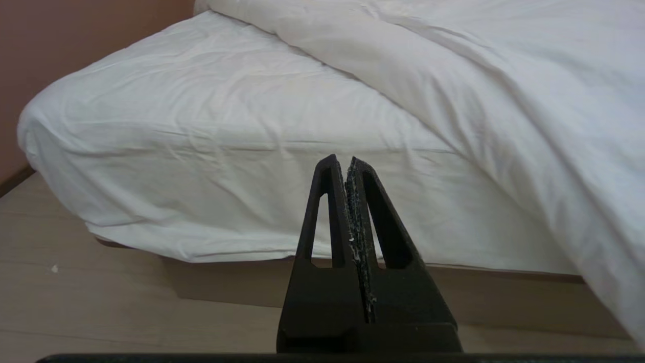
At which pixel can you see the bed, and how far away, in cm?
[259,201], 55.7 cm

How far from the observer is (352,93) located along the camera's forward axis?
1.736 ft

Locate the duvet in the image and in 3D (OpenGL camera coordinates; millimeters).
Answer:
(505, 98), at (234, 106, -423)

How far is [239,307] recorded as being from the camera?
0.84 meters

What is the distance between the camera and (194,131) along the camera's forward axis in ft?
1.68

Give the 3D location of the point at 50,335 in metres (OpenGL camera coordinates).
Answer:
(-0.660, -0.374, -0.796)

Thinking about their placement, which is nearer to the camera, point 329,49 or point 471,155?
point 471,155

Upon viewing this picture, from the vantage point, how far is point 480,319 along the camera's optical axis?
2.572ft

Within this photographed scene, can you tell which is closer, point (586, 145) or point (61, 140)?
point (586, 145)

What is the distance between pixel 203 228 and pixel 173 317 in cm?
36.6

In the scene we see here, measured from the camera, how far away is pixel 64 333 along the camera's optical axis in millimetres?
800

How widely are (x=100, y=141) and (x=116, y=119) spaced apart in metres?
0.05

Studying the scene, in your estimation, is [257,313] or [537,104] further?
[257,313]

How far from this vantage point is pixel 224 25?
3.065ft

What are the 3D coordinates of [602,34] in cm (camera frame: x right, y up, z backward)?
(38.2, 20.1, -45.1)

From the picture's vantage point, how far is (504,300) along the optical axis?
730 millimetres

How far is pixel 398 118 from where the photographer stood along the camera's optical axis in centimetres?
48.6

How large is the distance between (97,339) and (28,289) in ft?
1.00

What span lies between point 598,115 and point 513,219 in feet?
0.58
